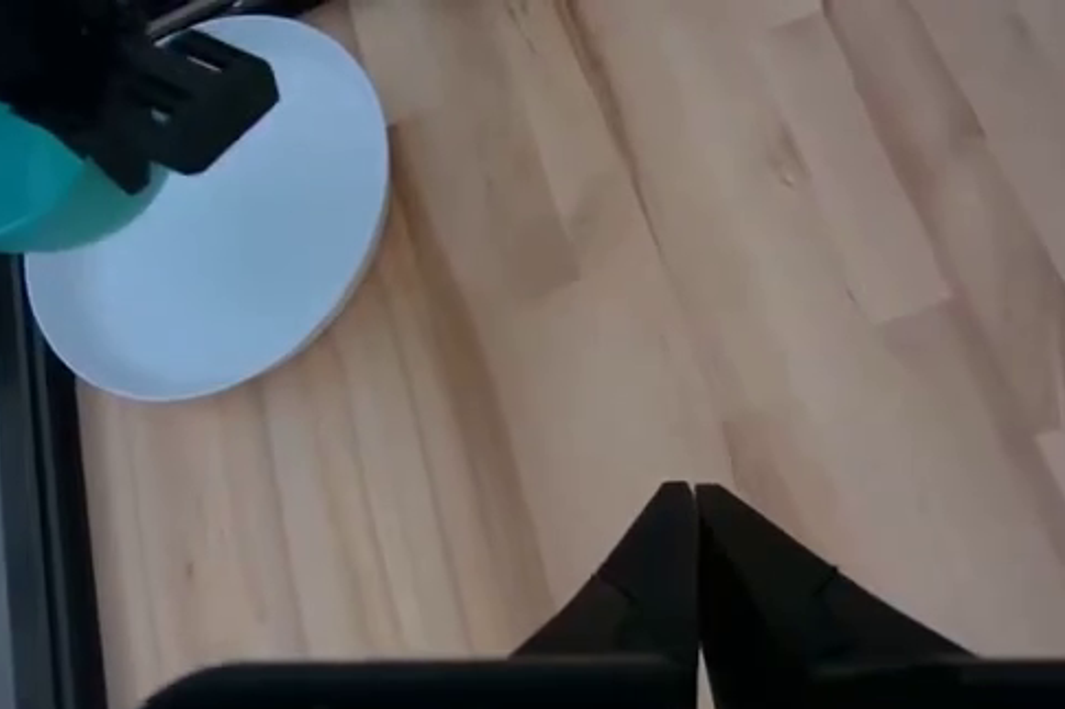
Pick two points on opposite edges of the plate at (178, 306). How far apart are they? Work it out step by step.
Physical size: about 25.8 cm
Edges: (105, 390), (351, 55)
Size in the image = sqrt((351 - 105)^2 + (390 - 55)^2) = 416 px
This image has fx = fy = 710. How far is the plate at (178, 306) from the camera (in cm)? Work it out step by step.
Distance = focal length * physical size / size in the image = 710 * 25.8 / 416 = 44.0 cm
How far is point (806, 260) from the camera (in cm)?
38.4
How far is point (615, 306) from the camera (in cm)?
40.0
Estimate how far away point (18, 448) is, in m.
0.447
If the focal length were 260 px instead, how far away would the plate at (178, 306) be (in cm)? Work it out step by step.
Distance = focal length * physical size / size in the image = 260 * 25.8 / 416 = 16.1 cm
